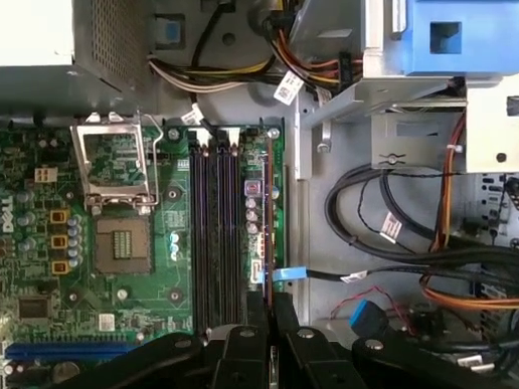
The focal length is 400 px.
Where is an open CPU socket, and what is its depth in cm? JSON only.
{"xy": [125, 243], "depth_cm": 28.9}
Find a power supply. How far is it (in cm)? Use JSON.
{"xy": [10, 7], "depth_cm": 14.3}
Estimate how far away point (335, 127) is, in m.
0.302
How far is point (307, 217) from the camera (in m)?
0.304
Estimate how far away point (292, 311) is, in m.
0.142
